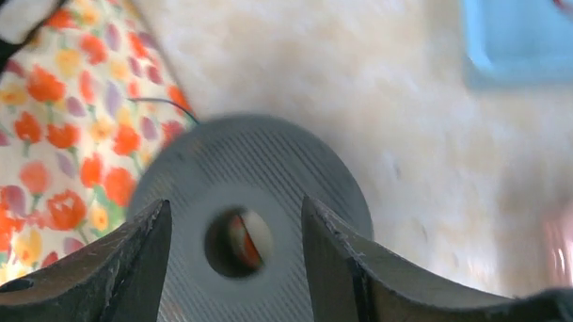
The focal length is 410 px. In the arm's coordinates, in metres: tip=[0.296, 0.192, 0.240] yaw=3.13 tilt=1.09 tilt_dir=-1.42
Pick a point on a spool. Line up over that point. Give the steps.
Spool: at (233, 174)
Going straight down, the gripper lands at: (313, 221)
Error right in the picture ≈ -0.050 m
Error up in the picture ≈ 0.033 m
Picture right, in the arm's axes = (cos(yaw), sin(yaw)) = (cos(3.13), sin(3.13)) = (-1.000, 0.012)
Picture up, in the arm's axes = (-sin(yaw), cos(yaw)) = (-0.012, -1.000)
Move = error right × picture right + error up × picture up = -0.050 × (-1.000, 0.012) + 0.033 × (-0.012, -1.000) = (0.050, -0.034) m
New position = tip + move = (0.296, 0.192) + (0.050, -0.034) = (0.346, 0.158) m
Length of the move = √(0.050² + (-0.034)²) = 0.060 m
Already lined up (within 0.02 m)? 0.060 ≥ 0.02, so no
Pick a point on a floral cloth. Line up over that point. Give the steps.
Floral cloth: at (89, 106)
Going straight down, the gripper lands at: (313, 221)
Error right in the picture ≈ -0.234 m
Error up in the picture ≈ 0.121 m
Picture right, in the arm's axes = (cos(yaw), sin(yaw)) = (cos(3.13), sin(3.13)) = (-1.000, 0.012)
Picture up, in the arm's axes = (-sin(yaw), cos(yaw)) = (-0.012, -1.000)
Move = error right × picture right + error up × picture up = -0.234 × (-1.000, 0.012) + 0.121 × (-0.012, -1.000) = (0.233, -0.124) m
New position = tip + move = (0.296, 0.192) + (0.233, -0.124) = (0.529, 0.068) m
Length of the move = √(0.233² + (-0.124)²) = 0.264 m
Already lined up (within 0.02 m)? 0.264 ≥ 0.02, so no
